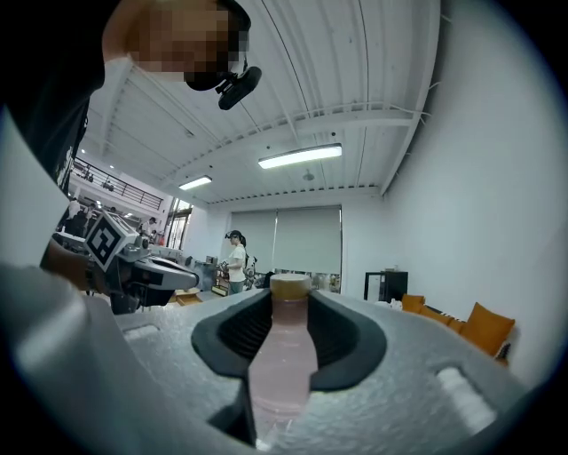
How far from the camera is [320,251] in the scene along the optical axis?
3.437m

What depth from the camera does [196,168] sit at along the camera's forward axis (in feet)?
8.234

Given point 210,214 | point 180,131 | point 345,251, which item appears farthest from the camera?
point 210,214

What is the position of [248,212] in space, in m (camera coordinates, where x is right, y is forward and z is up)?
(-1.367, 4.597, 0.335)

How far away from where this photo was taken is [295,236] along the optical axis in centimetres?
379.3

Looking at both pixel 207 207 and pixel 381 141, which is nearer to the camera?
pixel 381 141

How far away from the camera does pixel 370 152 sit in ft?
6.640

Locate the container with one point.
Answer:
(285,374)

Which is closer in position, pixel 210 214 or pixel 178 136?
pixel 178 136

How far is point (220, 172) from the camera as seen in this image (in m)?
2.981

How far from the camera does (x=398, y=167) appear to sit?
6.948 ft

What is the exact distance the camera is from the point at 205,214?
497.6 cm

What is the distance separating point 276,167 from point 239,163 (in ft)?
2.684

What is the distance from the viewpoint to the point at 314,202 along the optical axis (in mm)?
3665

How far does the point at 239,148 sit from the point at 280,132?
2.475ft

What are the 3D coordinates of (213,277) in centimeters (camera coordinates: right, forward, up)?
(-235.9, 374.5, -176.2)

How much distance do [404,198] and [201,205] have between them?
6004 millimetres

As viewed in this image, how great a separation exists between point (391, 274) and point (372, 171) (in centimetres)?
211.2
